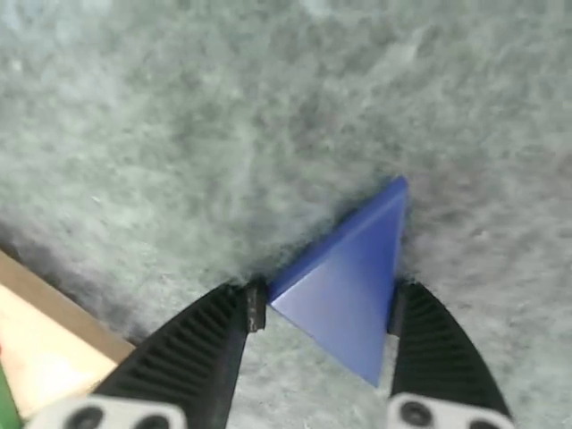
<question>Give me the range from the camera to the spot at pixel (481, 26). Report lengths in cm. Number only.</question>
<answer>8.1</answer>
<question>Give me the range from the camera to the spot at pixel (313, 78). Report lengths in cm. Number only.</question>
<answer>8.7</answer>
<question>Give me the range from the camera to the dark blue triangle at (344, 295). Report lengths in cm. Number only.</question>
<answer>11.1</answer>
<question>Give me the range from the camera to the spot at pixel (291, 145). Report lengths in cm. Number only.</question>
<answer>9.5</answer>
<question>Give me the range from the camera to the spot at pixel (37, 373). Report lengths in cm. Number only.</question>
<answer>13.2</answer>
